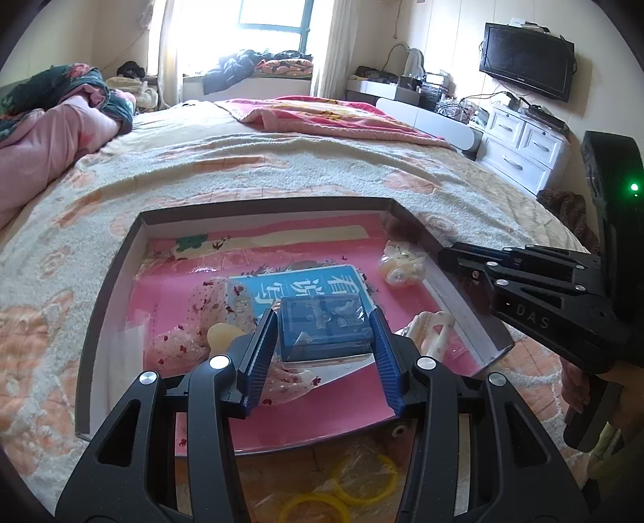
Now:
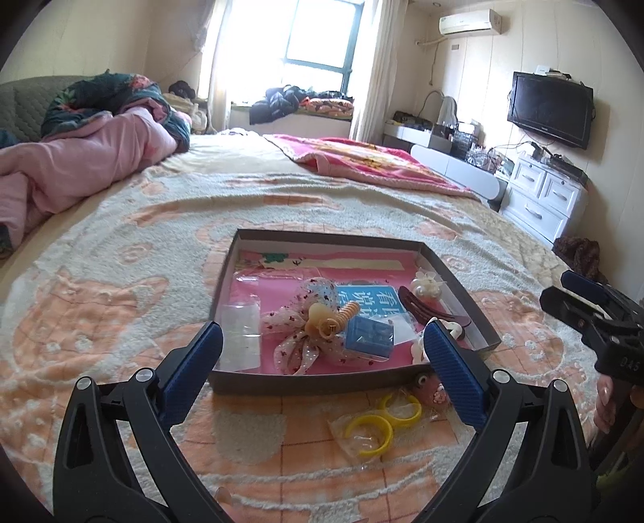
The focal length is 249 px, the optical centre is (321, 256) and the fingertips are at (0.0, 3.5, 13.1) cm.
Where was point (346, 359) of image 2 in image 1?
[272, 397]
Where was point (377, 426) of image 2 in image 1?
[326, 505]
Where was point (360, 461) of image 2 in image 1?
out of view
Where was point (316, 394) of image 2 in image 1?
[234, 456]
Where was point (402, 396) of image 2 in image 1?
[368, 454]
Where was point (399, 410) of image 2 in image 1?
[361, 482]
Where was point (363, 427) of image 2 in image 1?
[306, 507]
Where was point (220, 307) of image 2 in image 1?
[105, 331]
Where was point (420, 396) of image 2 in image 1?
[396, 454]
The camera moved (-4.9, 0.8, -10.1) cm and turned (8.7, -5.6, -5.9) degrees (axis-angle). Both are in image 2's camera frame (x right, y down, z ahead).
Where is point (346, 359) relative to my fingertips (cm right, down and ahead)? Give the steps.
In image 1: (272, 397)
Lens distortion: too large to triangulate
Depth by eye ≈ 20.5 cm
Right of the camera ≈ 2.2 cm
Down from the camera ≈ 9.1 cm
From the fingertips = (right, down, depth) − fingertips = (2.2, 9.1, 20.5) − (0.0, 3.5, 13.1) = (2.2, 5.6, 7.4) cm
Between the fingers? no
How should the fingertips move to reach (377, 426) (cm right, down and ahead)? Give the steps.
In image 1: (326, 505)
Lens distortion: too large to triangulate
Depth by eye ≈ 15.6 cm
Right of the camera ≈ 4.3 cm
Down from the camera ≈ 13.2 cm
From the fingertips = (right, down, depth) − fingertips = (4.3, 13.2, 15.6) − (0.0, 3.5, 13.1) = (4.3, 9.7, 2.5) cm
Between the fingers? no
